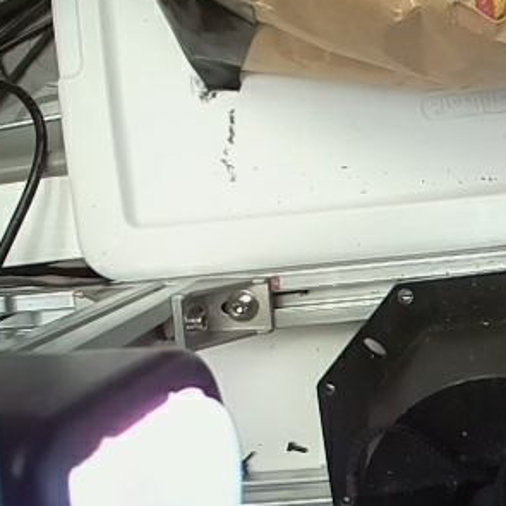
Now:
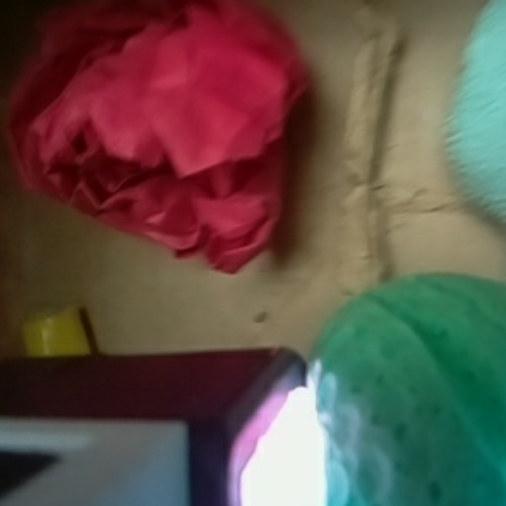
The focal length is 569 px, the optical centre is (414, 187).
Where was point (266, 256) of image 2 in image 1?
out of view
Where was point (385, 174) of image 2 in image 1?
out of view
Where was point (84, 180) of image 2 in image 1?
out of view
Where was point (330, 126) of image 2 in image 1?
out of view
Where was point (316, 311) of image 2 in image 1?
out of view
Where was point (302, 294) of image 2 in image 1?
out of view
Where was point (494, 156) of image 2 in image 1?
out of view
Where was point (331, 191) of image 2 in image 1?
out of view
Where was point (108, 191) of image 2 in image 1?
out of view
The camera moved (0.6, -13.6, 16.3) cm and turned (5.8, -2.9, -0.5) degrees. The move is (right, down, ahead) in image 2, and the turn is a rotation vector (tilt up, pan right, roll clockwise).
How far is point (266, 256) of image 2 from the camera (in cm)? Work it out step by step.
In image 1: out of view, so can't triangulate
Estimated depth ~ 14.0 cm
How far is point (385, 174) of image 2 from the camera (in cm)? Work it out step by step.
In image 1: out of view, so can't triangulate
Estimated depth ~ 14.1 cm
